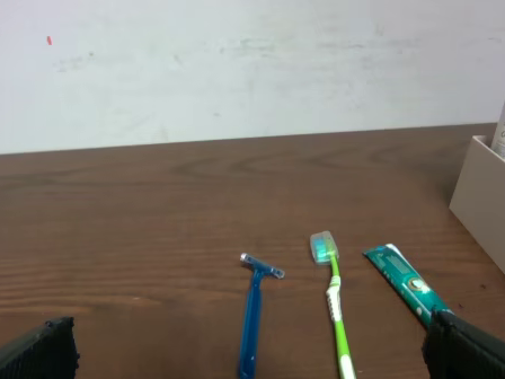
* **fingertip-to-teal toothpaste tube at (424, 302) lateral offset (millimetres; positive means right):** +148
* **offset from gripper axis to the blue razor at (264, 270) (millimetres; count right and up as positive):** [+21, -138]
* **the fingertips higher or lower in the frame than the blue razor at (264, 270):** lower
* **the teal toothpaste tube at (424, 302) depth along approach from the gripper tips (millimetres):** 159
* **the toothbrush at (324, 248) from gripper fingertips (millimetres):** 276
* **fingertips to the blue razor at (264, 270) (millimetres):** 256
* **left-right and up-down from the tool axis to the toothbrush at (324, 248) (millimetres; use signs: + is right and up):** [+80, -125]
